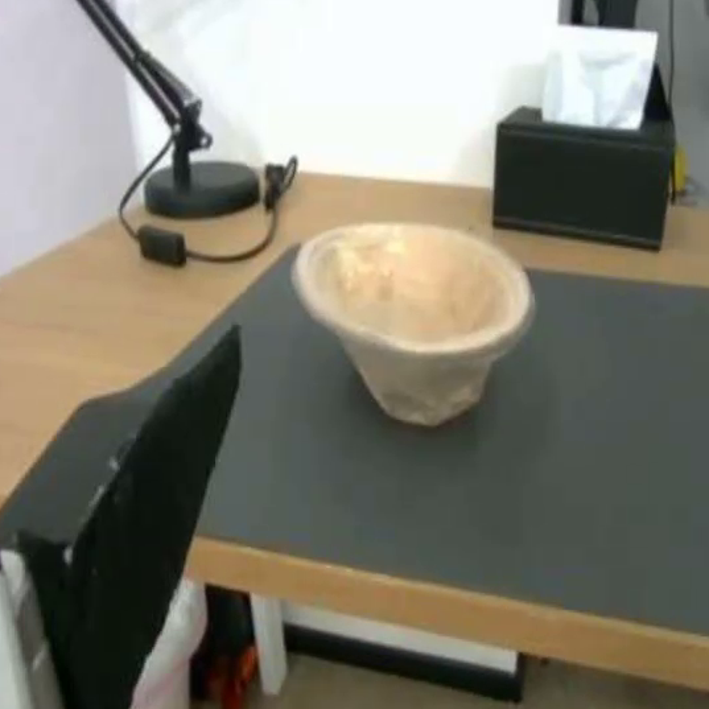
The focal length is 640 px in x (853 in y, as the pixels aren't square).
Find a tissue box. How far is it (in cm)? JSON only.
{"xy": [589, 184], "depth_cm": 72.1}
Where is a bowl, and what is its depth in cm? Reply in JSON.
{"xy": [425, 303], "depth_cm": 51.5}
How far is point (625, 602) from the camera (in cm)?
33.0
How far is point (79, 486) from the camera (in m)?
0.088
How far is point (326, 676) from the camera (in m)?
1.307
